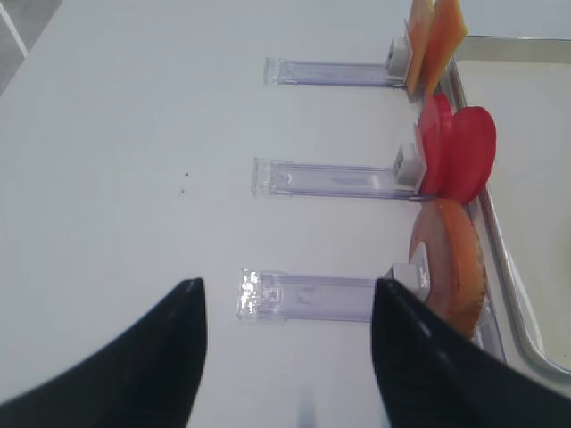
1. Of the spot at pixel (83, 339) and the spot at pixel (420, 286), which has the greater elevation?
The spot at pixel (420, 286)
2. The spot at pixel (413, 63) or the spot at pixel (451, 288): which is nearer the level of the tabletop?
The spot at pixel (413, 63)
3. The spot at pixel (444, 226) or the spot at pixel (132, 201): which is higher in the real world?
The spot at pixel (444, 226)
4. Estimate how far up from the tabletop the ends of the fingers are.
About 19.9 cm
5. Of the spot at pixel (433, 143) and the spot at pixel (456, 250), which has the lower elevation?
The spot at pixel (433, 143)
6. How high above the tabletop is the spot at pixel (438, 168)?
About 5.6 cm
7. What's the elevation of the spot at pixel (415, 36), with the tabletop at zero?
About 5.9 cm
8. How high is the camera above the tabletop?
About 31.4 cm
